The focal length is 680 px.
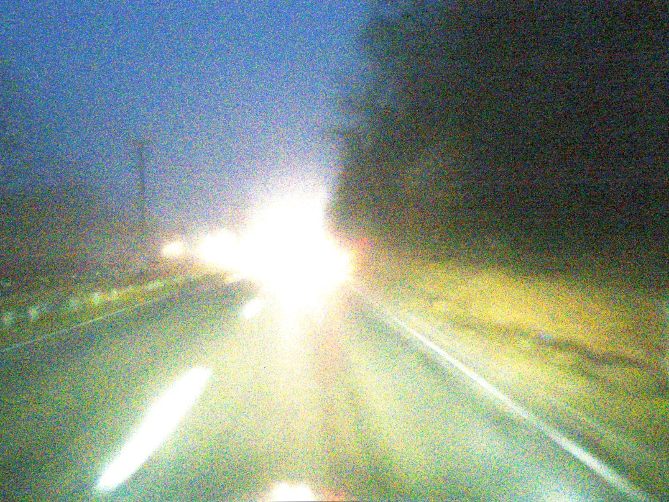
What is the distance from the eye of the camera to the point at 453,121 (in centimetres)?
2658

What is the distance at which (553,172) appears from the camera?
19974mm

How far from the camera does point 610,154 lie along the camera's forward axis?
1739 cm

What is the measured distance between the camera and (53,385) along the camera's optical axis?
7.80 metres

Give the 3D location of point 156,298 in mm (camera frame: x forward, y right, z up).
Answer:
(23191, -6156, -1543)

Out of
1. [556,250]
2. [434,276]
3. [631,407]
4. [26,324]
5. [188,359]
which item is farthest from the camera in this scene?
[434,276]

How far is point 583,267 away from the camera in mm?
15725

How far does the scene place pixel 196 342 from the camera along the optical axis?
11118 mm

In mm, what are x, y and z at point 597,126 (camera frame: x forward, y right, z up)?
(16822, 6484, 2923)

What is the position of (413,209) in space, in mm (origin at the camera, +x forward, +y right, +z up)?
(44114, 5124, 2547)

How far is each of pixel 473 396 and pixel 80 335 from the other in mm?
8505

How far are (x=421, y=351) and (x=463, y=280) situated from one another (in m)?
9.39

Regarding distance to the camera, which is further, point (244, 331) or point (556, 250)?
point (556, 250)

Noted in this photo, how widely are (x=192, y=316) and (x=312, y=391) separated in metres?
8.56

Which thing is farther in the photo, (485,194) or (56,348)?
(485,194)

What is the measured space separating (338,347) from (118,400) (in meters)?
4.38

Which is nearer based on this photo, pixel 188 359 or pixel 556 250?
pixel 188 359

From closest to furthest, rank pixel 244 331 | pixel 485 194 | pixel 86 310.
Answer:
pixel 244 331
pixel 86 310
pixel 485 194

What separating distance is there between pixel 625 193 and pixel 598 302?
552 centimetres

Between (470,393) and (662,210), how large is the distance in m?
9.38

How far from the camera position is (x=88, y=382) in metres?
7.81

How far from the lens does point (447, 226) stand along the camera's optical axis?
34.9 meters

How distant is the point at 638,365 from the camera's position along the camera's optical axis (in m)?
7.57
